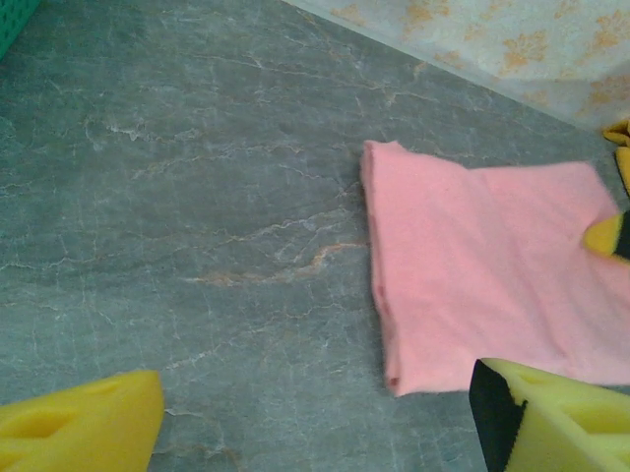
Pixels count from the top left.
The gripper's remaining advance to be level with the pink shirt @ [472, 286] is 192 mm.
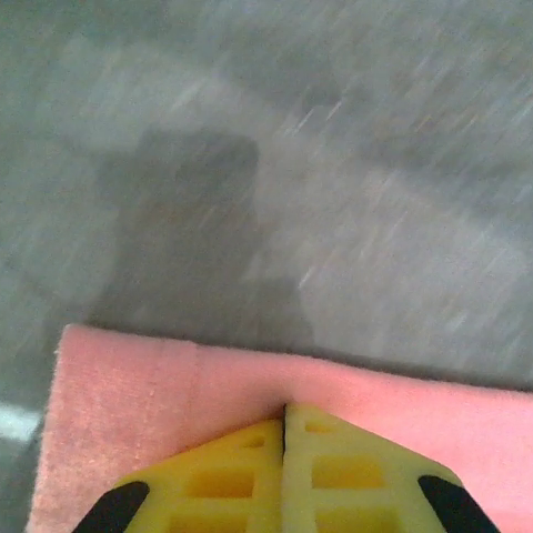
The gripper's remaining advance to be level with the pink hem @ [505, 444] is 8 mm.
